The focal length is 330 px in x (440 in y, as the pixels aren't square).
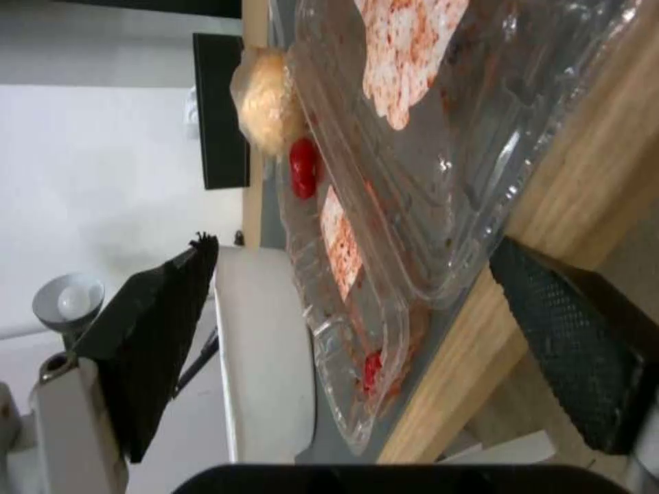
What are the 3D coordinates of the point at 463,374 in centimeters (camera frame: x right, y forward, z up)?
(6.2, 15.7, -4.7)

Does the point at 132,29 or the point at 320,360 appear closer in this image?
the point at 320,360

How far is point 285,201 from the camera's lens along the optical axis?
0.30 meters

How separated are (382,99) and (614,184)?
9.2cm

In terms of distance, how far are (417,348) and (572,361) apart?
10.3 cm

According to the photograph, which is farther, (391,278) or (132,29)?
(132,29)

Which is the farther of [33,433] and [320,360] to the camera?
[320,360]

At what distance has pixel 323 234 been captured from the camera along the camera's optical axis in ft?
0.83

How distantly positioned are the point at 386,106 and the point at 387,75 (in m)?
0.01

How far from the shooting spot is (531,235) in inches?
4.61

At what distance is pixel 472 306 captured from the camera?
14.7cm

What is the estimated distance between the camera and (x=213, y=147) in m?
0.66

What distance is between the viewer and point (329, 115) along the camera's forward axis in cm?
20.5

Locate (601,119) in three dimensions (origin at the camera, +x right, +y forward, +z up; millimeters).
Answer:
(77, 96, 26)

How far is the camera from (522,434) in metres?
0.99

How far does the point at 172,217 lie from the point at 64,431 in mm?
902

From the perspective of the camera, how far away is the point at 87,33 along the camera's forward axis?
2.465 ft

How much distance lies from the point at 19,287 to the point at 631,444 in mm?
1149

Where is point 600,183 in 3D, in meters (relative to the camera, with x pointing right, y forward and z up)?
(0.080, 0.099, 0.013)

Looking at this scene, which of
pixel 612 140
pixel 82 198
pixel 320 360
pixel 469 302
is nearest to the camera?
pixel 612 140

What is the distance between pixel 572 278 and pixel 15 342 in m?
1.26

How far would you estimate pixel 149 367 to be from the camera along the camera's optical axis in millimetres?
83

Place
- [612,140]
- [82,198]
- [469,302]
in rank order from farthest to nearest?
[82,198] → [469,302] → [612,140]
